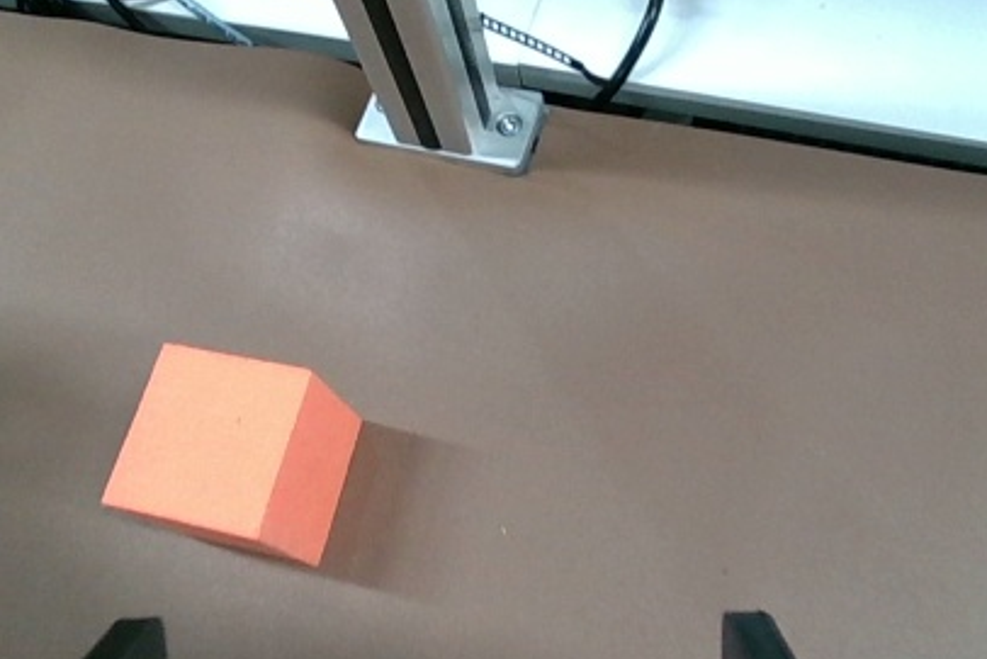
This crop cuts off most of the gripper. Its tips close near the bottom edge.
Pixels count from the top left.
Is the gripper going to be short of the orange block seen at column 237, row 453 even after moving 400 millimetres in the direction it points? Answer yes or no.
No

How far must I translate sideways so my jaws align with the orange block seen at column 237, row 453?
Measured sideways from the fingers, the position of the orange block seen at column 237, row 453 is 0.080 metres left.

